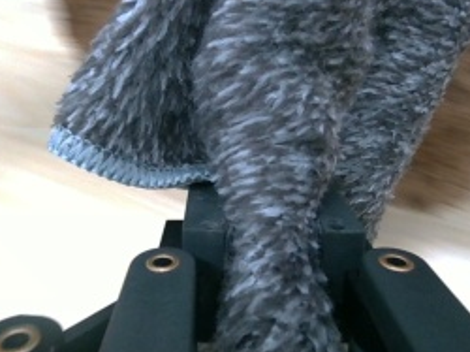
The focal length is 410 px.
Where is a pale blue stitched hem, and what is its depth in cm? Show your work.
Pixel: (89, 157)
Endpoints: (50, 143), (191, 182)
Size in the image = sqrt((191 - 50)**2 + (182 - 143)**2) = 146 px
Actual size ~ 3.4 cm
Depth = focal length * actual size / size in the image = 410 * 3.4 / 146 = 9.5 cm
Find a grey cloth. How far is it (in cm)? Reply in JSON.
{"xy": [262, 76], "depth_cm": 8.1}
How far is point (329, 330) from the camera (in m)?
0.071
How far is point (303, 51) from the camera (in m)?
0.081
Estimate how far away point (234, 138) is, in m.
0.083
